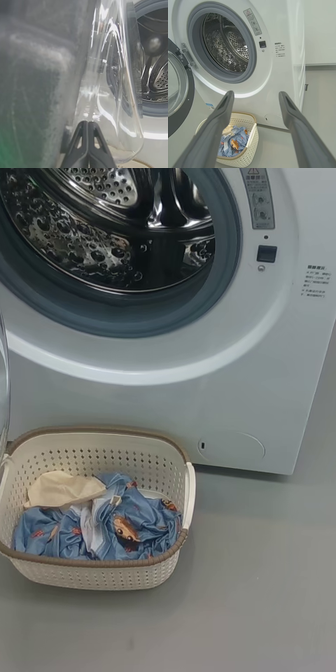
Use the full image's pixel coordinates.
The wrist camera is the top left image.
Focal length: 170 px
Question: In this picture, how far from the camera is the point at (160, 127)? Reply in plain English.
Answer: Estimated at 49.4 centimetres.

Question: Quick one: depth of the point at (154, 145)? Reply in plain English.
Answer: Roughly 50.5 centimetres.

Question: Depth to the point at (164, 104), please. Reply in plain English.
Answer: It's about 47.6 centimetres away.

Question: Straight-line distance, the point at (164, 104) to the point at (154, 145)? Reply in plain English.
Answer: About 13.2 centimetres.

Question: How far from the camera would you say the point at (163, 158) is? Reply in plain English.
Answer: Roughly 52.2 centimetres from the viewpoint.

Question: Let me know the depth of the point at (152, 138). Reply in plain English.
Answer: The point at (152, 138) sits about 49.6 centimetres away.

